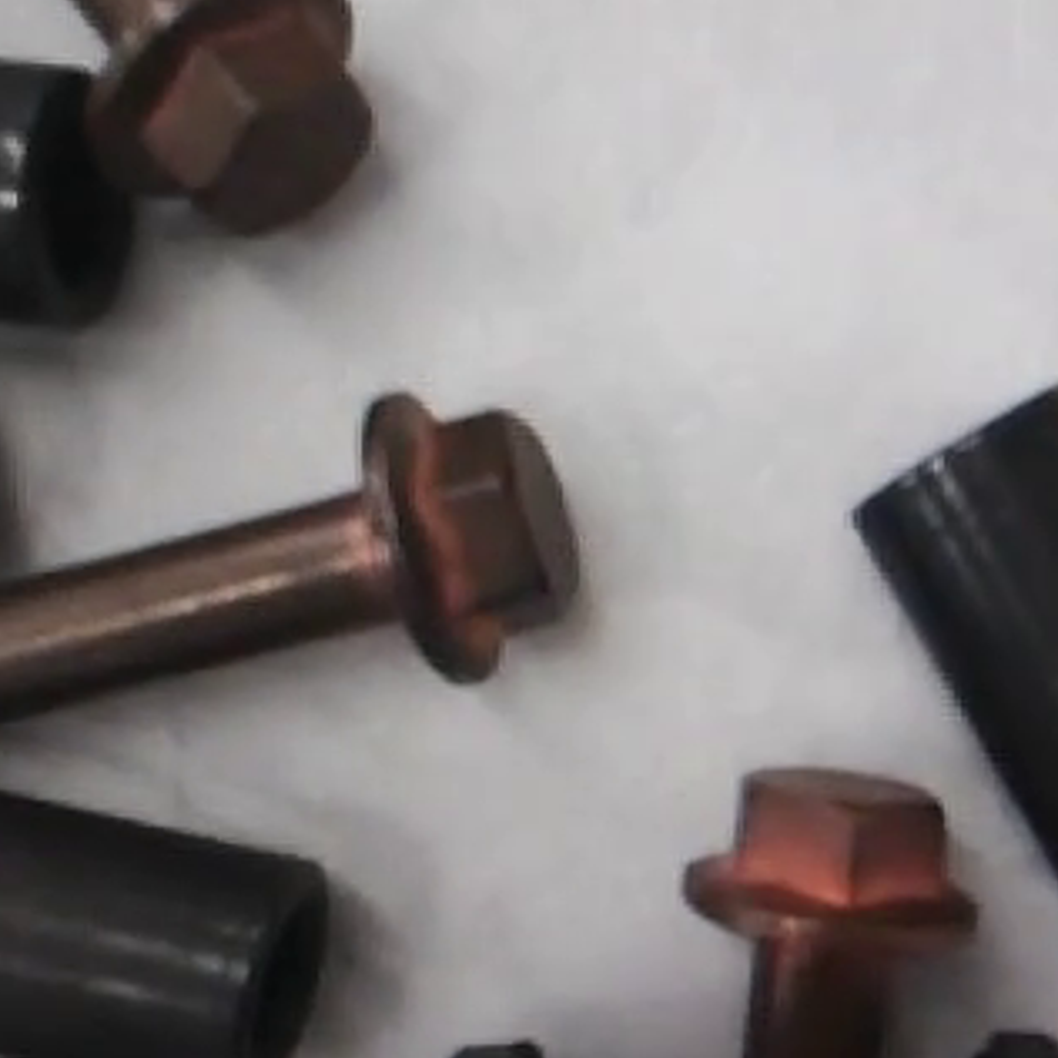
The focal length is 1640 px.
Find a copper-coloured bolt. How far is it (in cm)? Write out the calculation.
Position in the image: (232, 105)
Opposite edges: (94, 93), (346, 2)
Span in pixels = √((346 - 94)² + (93 - 2)²) = 268 px
Real span ≈ 1.8 cm
Depth = focal length × real span / span in pixels = 1640 × 1.8 / 268 = 11.0 cm
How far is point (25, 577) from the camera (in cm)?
11.9
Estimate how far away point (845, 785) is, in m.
0.118
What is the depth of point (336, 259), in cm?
12.5
